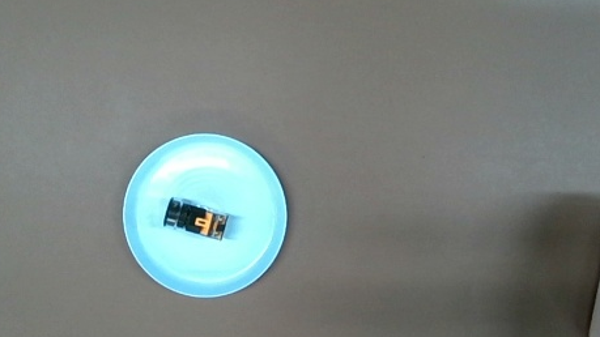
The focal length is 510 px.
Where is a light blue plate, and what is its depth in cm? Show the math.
Location: (213, 171)
Edges: (123, 216), (286, 216)
Apparent span = 286 - 123 = 163 px
Actual span ~ 18.7 cm
Depth = focal length * actual span / apparent span = 510 * 18.7 / 163 = 58.5 cm
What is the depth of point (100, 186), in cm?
59.4
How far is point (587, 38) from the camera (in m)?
0.573
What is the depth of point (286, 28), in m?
0.581
